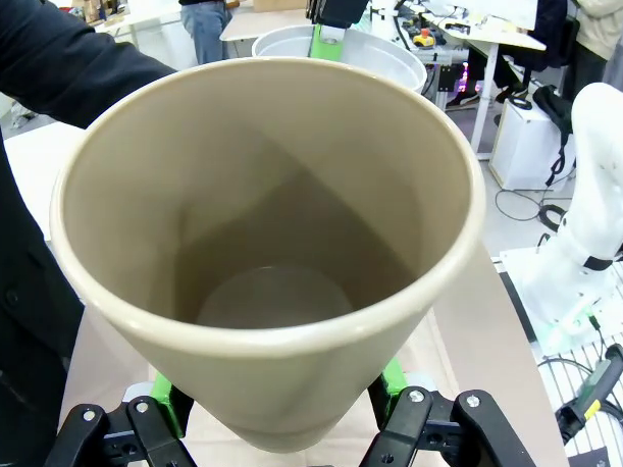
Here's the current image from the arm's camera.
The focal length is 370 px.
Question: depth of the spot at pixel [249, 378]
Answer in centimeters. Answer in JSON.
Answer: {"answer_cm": 6.0}

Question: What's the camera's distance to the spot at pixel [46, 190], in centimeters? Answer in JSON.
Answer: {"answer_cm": 71.6}

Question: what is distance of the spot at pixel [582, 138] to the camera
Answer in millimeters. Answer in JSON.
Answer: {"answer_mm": 427}

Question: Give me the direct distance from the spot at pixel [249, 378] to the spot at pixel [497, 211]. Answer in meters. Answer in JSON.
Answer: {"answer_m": 2.098}

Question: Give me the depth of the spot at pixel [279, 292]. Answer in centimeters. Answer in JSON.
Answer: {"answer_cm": 15.7}

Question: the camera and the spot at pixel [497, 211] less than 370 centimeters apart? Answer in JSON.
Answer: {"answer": true}

